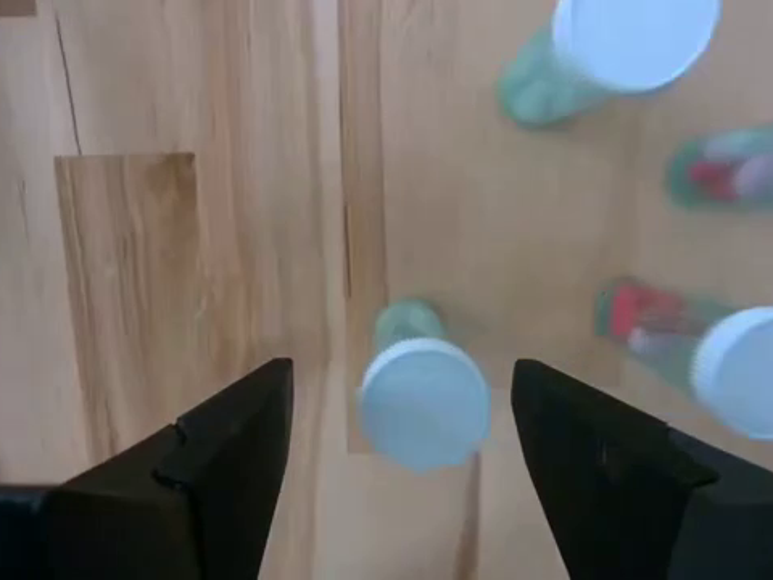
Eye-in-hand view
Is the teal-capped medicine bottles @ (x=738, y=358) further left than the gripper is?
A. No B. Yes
A
